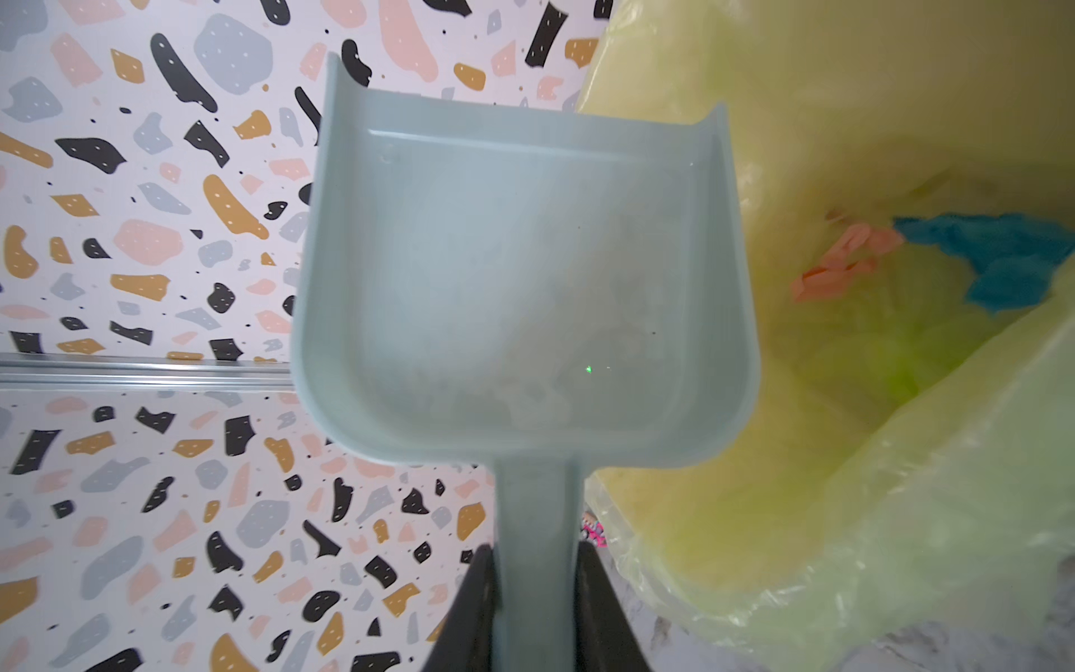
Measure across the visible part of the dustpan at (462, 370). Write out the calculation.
Actual size ~ 11.6 cm
Edge pixels: (292, 349), (752, 408)
Size in pixels = sqrt((752 - 292)**2 + (408 - 349)**2) = 464 px
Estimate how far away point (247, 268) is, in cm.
48.2
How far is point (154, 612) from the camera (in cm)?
42.1
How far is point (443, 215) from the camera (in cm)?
12.4
